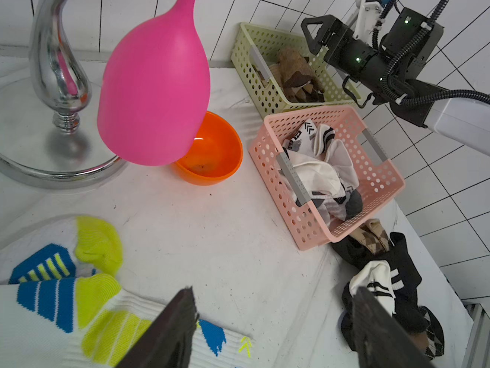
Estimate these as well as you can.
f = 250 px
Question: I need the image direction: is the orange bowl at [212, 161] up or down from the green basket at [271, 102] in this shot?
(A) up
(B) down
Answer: B

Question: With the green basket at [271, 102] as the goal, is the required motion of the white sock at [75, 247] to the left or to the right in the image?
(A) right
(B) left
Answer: A

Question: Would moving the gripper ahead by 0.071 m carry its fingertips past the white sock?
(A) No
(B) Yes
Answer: A

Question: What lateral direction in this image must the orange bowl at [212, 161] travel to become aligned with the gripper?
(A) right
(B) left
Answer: A

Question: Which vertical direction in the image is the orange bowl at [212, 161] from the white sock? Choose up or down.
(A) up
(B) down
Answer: A

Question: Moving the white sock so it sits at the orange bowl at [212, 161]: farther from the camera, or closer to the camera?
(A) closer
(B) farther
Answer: B

